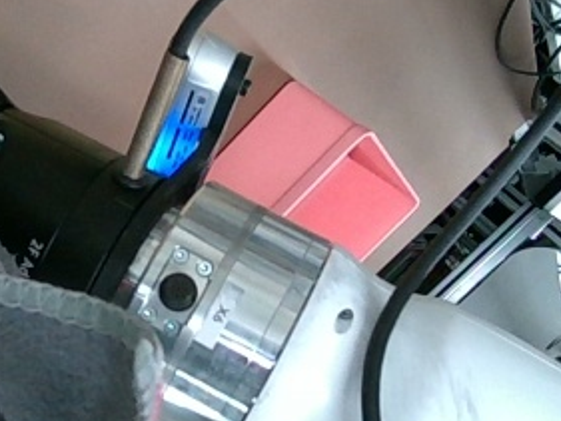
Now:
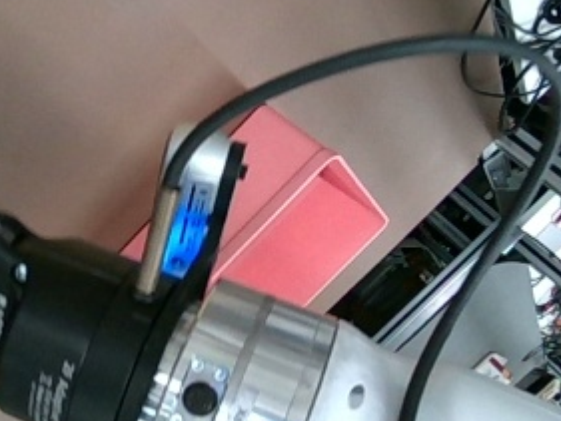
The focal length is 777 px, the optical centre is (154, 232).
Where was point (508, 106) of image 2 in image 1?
[541, 86]
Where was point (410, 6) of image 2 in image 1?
out of view
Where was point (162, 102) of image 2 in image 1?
hidden
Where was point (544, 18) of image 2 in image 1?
out of view
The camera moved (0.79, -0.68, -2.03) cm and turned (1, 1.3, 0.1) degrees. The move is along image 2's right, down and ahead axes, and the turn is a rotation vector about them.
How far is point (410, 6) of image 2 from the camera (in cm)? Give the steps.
In image 1: out of view, so can't triangulate
Depth by eye: about 81.8 cm
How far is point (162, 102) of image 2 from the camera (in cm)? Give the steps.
In image 1: hidden, so can't triangulate
Depth by eye: about 67.1 cm
